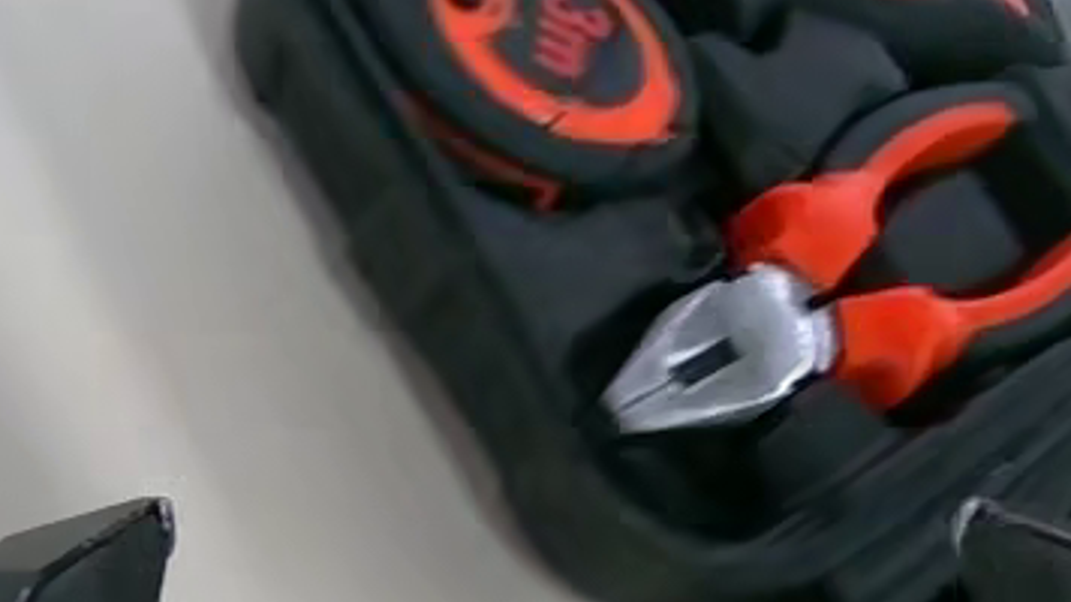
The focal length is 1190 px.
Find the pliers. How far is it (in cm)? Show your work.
Location: (753, 338)
Endpoints: (773, 188), (921, 389)
Size in pixels = √((921 - 773)² + (389 - 188)²) = 250 px
Real size ≈ 4.3 cm
Distance from the camera = focal length · real size / size in pixels = 1190 · 4.3 / 250 = 20.5 cm
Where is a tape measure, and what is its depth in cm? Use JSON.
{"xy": [540, 61], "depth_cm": 19.1}
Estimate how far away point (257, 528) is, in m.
0.167
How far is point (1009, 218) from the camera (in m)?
0.237
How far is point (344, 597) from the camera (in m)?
0.168
